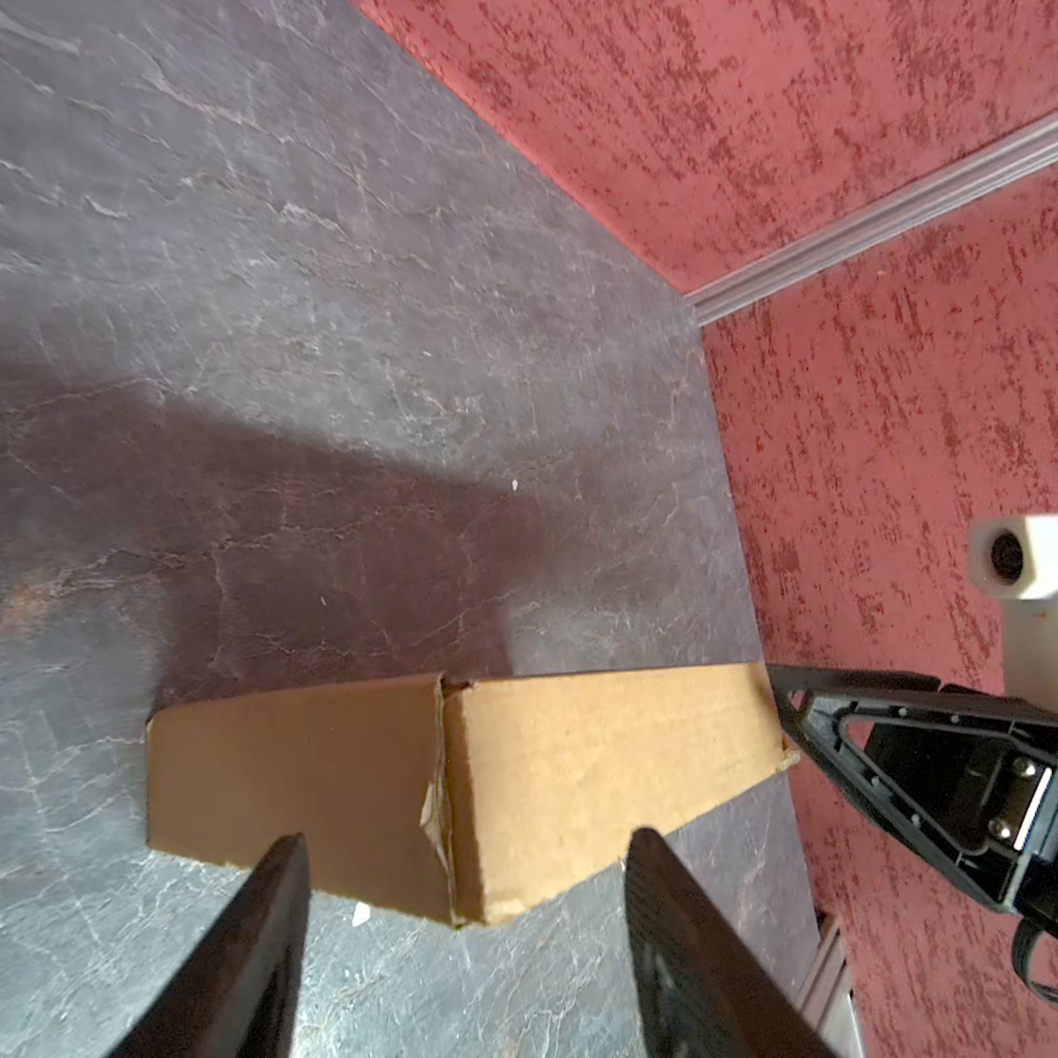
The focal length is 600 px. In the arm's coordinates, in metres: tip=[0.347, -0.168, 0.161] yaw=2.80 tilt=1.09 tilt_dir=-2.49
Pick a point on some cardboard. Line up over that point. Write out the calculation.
Cardboard: at (465, 795)
Where the gripper would land: (115, 824)
Gap right in the image ~ 0.019 m
Gap up in the image ~ 0.009 m
Image right, in the arm's axes = (cos(yaw), sin(yaw)) = (cos(2.80), sin(2.80)) = (-0.942, 0.335)
Image up, in the arm's axes = (-sin(yaw), cos(yaw)) = (-0.335, -0.942)
Move = gap right * image right + gap up * image up = 0.019 * (-0.942, 0.335) + 0.009 * (-0.335, -0.942) = (-0.021, -0.002) m
New position = tip + move = (0.347, -0.168) + (-0.021, -0.002) = (0.326, -0.170) m
Length of the move = sqrt((-0.021)**2 + (-0.002)**2) = 0.021 m
Lined up before moving (within 0.02 m)? 0.021 >= 0.02, so no
